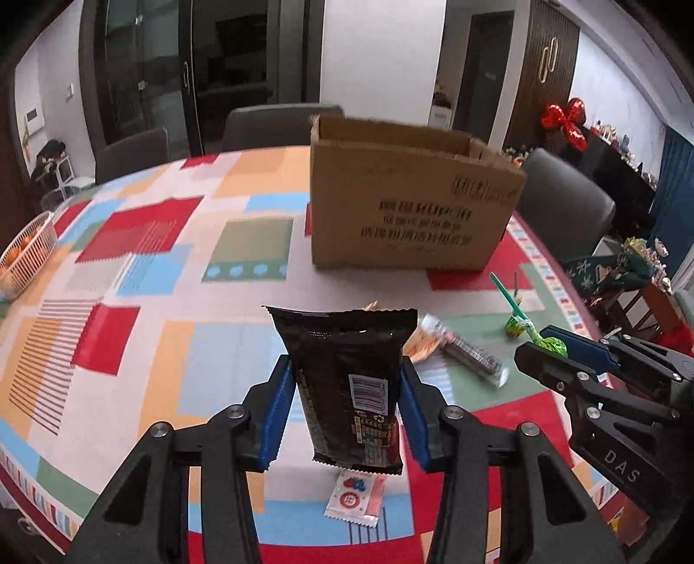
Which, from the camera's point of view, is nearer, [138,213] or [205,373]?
[205,373]

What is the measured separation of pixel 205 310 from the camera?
10.45 inches

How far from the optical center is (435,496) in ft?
0.522

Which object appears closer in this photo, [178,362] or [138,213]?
[178,362]

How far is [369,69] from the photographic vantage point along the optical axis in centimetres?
96.9

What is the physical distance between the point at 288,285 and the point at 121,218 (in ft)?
1.454

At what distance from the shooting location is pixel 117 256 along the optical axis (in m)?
0.318

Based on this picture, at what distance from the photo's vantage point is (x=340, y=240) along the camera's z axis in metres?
0.283

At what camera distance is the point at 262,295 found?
0.932ft

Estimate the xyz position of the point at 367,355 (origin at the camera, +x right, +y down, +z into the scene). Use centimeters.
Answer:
(0.9, 2.3, 10.0)

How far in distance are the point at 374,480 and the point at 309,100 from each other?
1477 millimetres

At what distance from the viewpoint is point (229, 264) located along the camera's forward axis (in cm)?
31.3

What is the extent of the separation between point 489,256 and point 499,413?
19.5 cm

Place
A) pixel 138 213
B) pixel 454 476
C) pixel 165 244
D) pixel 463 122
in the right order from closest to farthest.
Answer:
pixel 454 476
pixel 165 244
pixel 138 213
pixel 463 122

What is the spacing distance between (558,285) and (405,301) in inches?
11.33

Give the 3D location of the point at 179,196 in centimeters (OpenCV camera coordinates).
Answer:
(-33.0, -19.9, 43.7)

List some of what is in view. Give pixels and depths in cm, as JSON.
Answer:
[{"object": "table", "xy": [130, 304], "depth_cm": 26.0}, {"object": "cardboard box", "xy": [408, 217], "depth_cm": 26.1}]

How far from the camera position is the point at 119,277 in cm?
28.9
